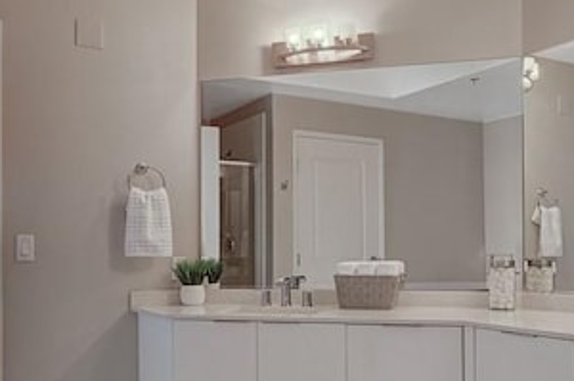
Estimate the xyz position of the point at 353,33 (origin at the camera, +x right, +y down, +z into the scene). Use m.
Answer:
(0.31, -0.74, 3.34)

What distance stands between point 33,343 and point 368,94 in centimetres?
192

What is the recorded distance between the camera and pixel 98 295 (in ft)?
10.4

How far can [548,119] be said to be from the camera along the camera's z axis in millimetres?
3020

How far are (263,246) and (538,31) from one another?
156 cm

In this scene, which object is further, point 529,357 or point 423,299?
point 423,299

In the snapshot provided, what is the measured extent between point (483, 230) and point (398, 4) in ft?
3.68

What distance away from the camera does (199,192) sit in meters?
3.43

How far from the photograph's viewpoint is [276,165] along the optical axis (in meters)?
3.34

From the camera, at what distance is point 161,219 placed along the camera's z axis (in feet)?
10.6

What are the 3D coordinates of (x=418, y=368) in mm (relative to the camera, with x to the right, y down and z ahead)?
(503, 684, 2585)

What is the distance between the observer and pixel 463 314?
275 centimetres

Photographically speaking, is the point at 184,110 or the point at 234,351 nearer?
the point at 234,351

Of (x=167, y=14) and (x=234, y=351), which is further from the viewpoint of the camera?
(x=167, y=14)

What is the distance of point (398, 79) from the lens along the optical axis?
10.8 feet

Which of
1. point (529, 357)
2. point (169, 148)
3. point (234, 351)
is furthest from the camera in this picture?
point (169, 148)

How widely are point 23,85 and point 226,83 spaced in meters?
0.94

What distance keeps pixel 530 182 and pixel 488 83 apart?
50 centimetres

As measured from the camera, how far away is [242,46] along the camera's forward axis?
3457 millimetres

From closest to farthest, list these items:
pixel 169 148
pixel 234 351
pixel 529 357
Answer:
pixel 529 357 → pixel 234 351 → pixel 169 148

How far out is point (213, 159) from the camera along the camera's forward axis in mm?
3444

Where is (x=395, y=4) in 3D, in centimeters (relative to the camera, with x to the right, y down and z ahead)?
(51, -86, 330)

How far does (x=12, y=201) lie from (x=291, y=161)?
1281 mm
